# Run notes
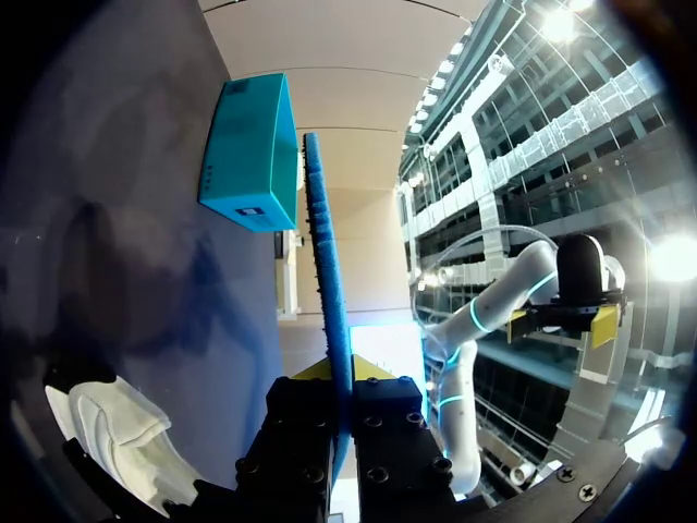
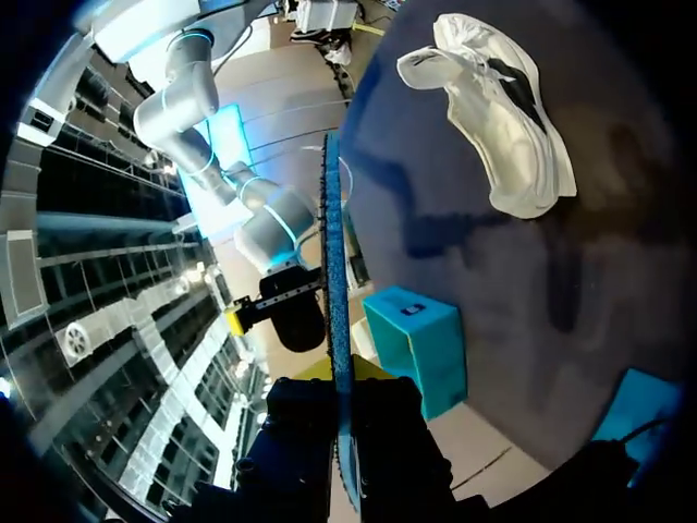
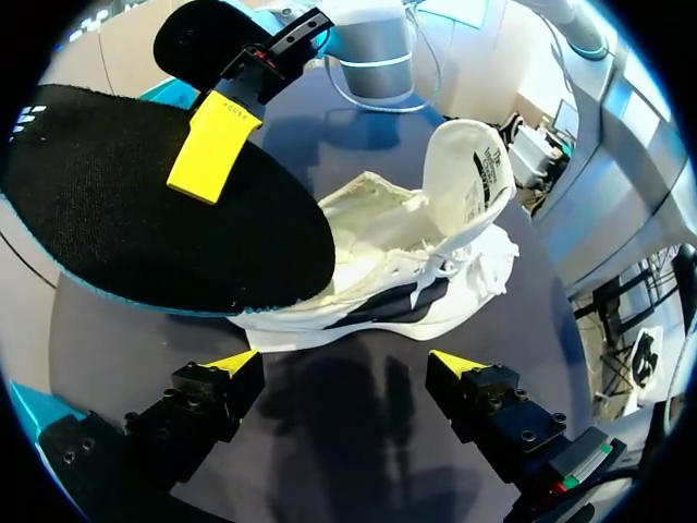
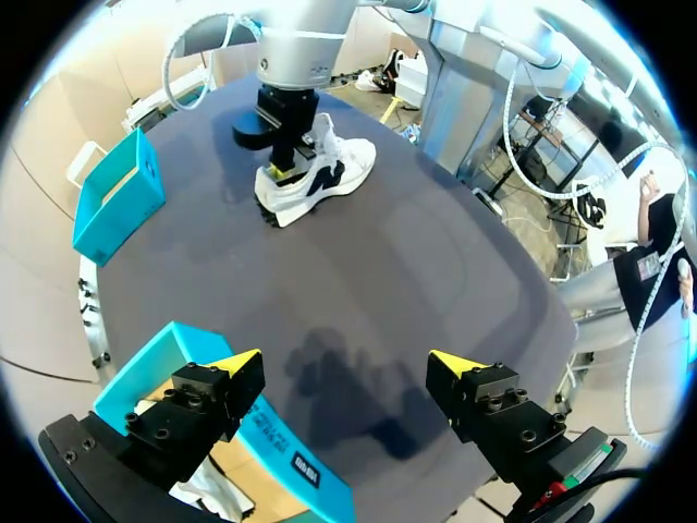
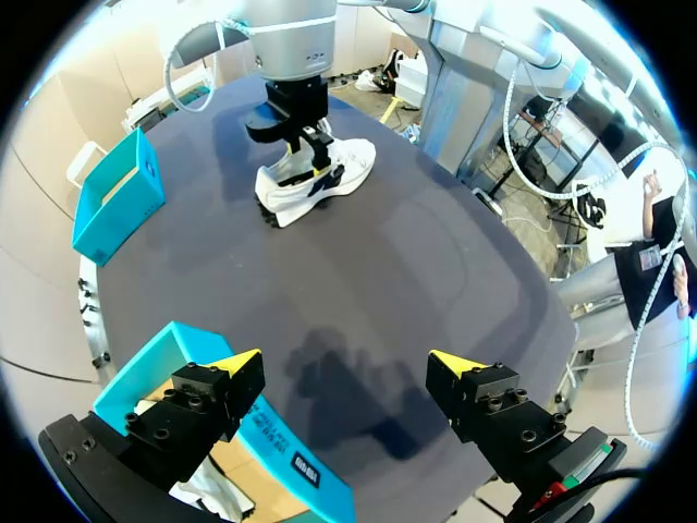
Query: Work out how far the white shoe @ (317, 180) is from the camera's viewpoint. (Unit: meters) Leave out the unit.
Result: 0.40
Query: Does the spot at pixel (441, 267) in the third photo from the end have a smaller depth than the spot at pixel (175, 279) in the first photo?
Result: Yes
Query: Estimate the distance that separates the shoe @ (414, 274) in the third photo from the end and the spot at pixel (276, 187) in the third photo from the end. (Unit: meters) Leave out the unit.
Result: 0.09
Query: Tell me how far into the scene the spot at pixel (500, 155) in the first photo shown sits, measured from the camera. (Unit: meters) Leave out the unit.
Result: 4.31
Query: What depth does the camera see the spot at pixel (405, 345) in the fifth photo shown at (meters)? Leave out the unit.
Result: 0.37
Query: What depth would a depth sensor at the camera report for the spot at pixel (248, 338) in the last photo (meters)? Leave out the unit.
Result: 0.36
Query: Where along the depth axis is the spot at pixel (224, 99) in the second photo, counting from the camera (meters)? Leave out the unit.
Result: 1.70
